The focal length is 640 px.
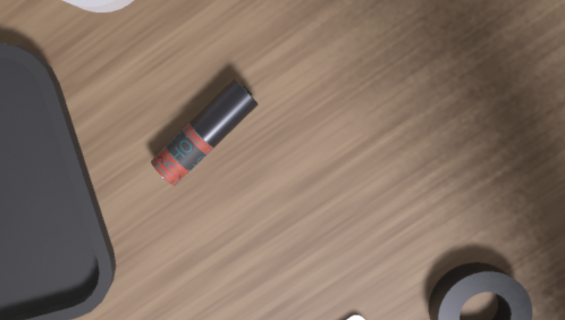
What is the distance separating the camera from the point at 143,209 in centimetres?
39.2

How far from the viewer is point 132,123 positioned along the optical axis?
38.4cm

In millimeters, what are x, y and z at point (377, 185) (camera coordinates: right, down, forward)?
(58, 16, 405)

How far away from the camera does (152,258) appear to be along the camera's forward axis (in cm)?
39.7

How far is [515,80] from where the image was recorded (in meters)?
0.404

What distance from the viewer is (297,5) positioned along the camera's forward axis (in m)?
0.384

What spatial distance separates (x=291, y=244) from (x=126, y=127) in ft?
0.413

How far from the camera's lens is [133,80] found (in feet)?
1.248

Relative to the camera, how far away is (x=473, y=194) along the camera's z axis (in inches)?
16.22

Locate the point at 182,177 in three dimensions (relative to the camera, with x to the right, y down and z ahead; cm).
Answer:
(-6.0, 1.0, 37.7)

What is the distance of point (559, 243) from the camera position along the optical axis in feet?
1.385
